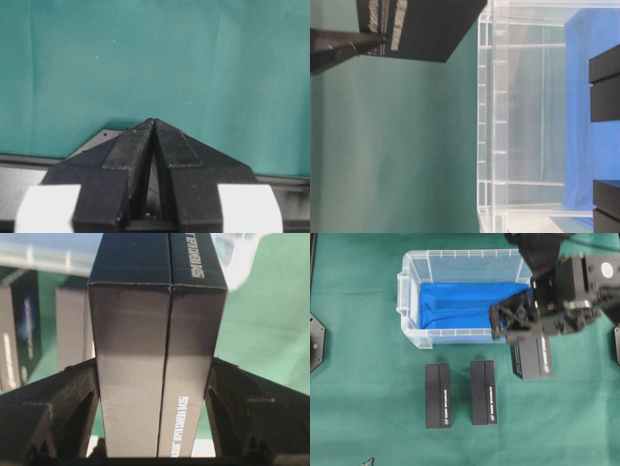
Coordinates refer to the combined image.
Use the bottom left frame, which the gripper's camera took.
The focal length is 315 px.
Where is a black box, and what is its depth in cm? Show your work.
Pixel: (155, 354)
Endpoints: (94, 345), (215, 345)
Size in pixels = 215 - 94 = 121 px
Real size ≈ 4.7 cm
Depth = focal length × real size / size in pixels = 315 × 4.7 / 121 = 12.2 cm
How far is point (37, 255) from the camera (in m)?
0.256
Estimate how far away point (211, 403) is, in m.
0.140
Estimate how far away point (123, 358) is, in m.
0.127
